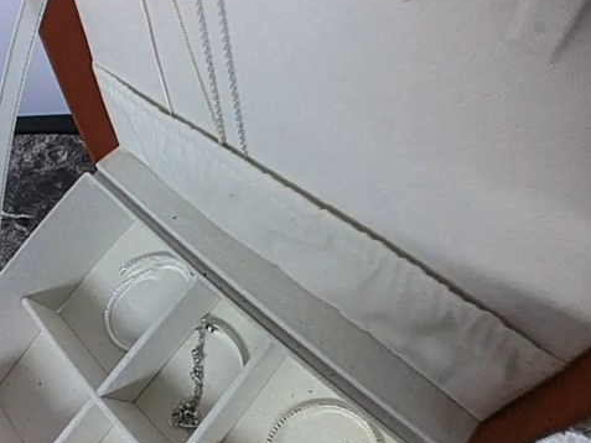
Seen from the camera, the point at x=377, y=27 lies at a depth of 7.4cm.
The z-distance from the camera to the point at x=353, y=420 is 18.7cm.
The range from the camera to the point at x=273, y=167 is 13.3cm.
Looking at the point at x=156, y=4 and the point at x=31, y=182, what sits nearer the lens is the point at x=156, y=4.
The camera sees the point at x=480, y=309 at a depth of 10.2cm.
